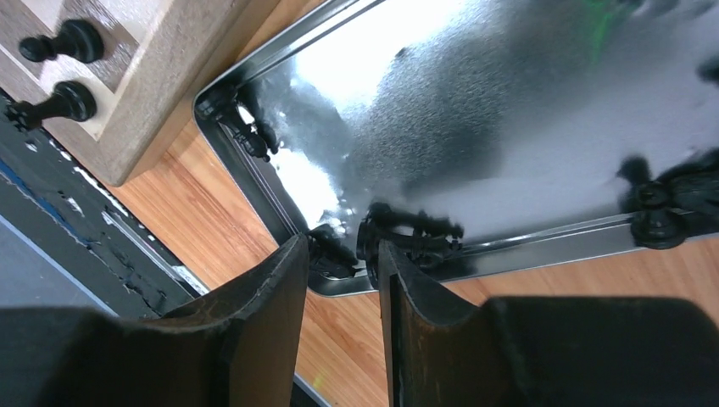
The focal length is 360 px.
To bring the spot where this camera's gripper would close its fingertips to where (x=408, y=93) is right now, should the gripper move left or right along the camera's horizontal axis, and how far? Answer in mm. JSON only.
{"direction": "right", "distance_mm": 26}

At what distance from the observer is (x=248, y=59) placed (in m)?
0.139

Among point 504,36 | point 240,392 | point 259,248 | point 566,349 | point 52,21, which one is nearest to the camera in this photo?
point 566,349

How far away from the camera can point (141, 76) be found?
0.465 ft

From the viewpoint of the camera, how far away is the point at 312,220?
0.187 meters

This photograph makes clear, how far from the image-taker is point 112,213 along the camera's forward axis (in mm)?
243

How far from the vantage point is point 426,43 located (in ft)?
0.414

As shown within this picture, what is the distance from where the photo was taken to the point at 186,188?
205mm

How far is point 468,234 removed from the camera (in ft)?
0.534

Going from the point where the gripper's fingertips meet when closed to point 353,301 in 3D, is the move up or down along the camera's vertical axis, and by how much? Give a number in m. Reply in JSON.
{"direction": "down", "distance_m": 0.040}

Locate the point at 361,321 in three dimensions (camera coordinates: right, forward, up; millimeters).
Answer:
(3, 217, -72)

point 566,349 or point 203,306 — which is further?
point 203,306

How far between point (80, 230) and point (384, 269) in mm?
256

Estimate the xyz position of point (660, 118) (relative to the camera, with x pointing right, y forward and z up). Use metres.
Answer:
(0.099, 0.117, 0.027)

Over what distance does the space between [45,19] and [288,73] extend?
0.319 ft

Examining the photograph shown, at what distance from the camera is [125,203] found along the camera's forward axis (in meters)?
0.230

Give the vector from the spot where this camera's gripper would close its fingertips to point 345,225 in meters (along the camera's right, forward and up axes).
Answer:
(0.001, 0.033, 0.006)

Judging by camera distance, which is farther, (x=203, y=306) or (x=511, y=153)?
(x=511, y=153)

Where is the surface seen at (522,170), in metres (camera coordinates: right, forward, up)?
(0.064, 0.140, 0.012)

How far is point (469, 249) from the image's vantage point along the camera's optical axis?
166 millimetres

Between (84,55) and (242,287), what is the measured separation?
116mm

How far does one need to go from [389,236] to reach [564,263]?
0.234 ft

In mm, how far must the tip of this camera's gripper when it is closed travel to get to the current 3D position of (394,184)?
36

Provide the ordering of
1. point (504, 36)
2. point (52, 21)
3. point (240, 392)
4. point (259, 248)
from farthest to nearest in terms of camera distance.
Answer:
point (259, 248), point (52, 21), point (504, 36), point (240, 392)

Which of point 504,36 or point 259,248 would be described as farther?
point 259,248

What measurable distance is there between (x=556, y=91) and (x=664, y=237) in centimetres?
6.1

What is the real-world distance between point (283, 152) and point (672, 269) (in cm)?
16.8
